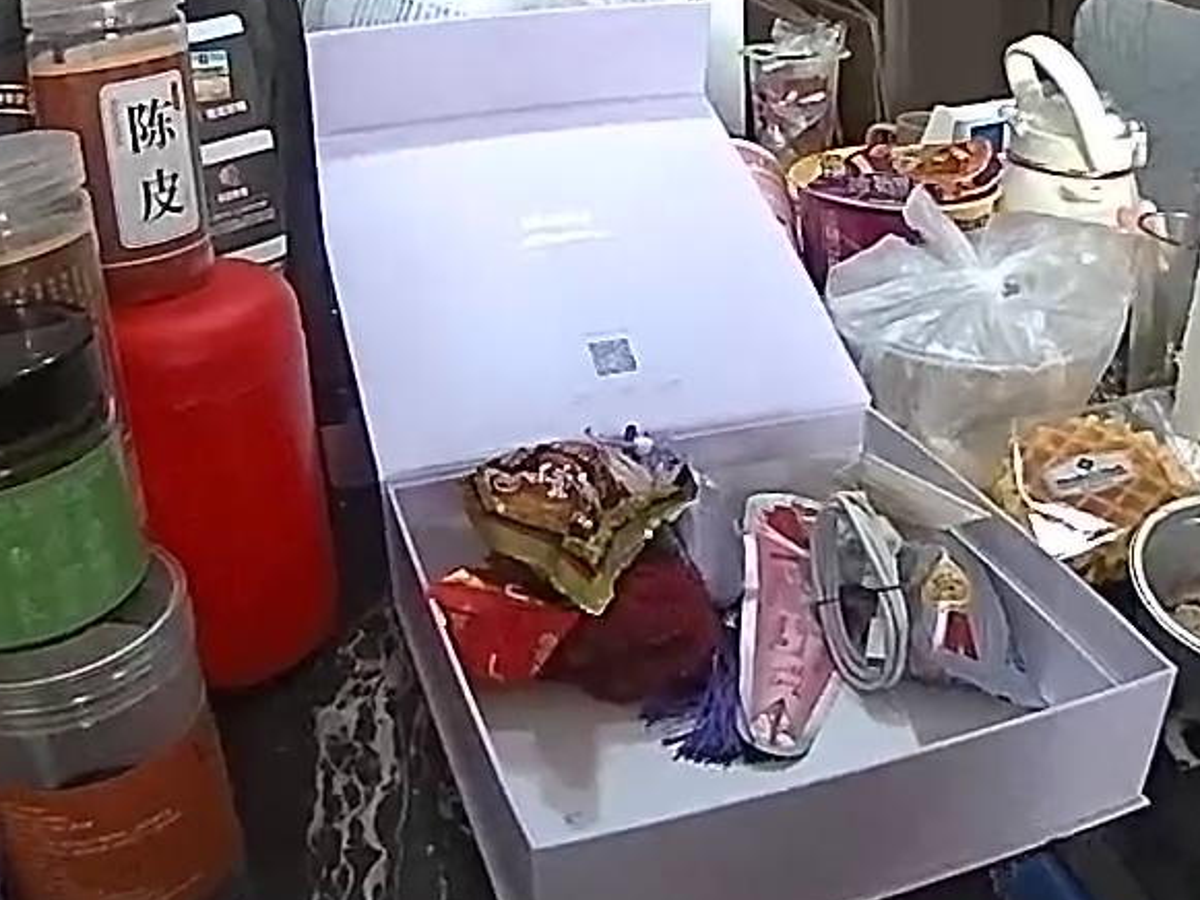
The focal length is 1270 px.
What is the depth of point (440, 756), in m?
0.450
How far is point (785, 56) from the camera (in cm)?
98.5
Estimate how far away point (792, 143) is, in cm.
101.7
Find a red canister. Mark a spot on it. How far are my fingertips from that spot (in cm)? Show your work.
Where the fingertips would meet: at (487, 805), depth ≈ 13.1 cm
Red canister: at (213, 368), depth ≈ 43.4 cm
Forward = object depth - fingertip depth = 43.4 - 13.1 = 30.3 cm
Right of the fingertips ≈ -9.6 cm
Down from the fingertips ≈ -7.2 cm
Total distance = √(forward² + right² + down²) = √(30.3² + (-9.6)² + (-7.2)²) = 32.6 cm
